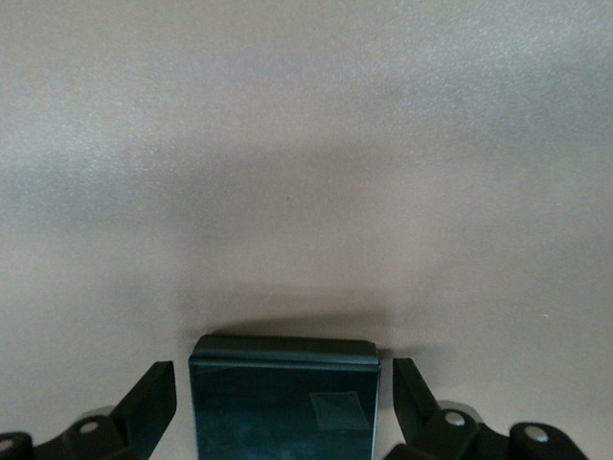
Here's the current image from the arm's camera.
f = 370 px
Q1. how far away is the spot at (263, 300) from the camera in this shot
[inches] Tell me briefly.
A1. Roughly 5.7 inches.

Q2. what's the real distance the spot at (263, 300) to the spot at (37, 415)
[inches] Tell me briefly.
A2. Somewhere around 4.7 inches.

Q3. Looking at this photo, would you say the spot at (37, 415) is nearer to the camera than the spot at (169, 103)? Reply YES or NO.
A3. NO

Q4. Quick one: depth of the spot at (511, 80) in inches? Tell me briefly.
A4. Close to 4.7 inches.

